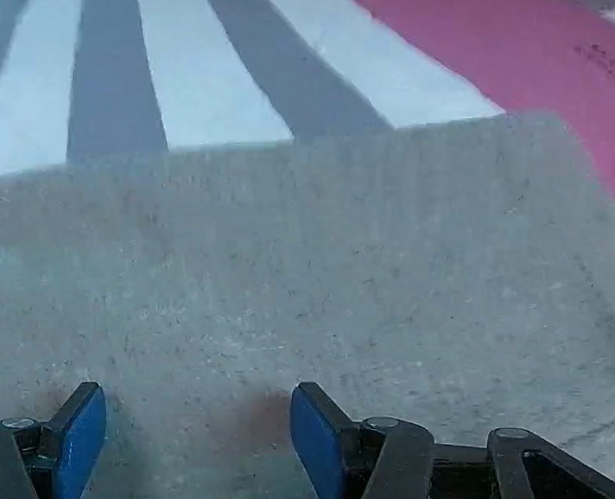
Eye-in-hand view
Question: Can you tell how far the point at 134,481 is from the camera?
[A] 86 millimeters
[B] 57 millimeters
[C] 131 millimeters
[D] 199 millimeters
Answer: C

Question: Camera-to-point at 296,252 range?
[A] 192 millimeters
[B] 373 millimeters
[C] 99 millimeters
[D] 51 millimeters
Answer: A

Question: How much more distant than the point at 222,238 is the point at 338,148?
[A] 36 millimeters
[B] 21 millimeters
[C] 12 millimeters
Answer: A

Question: I'd like to know which is nearer the camera: the point at 475,8 or the point at 131,126.
[A] the point at 131,126
[B] the point at 475,8
Answer: A

Question: Give the depth of the point at 159,86 relative to the camera.
[A] 299 millimeters
[B] 528 millimeters
Answer: A

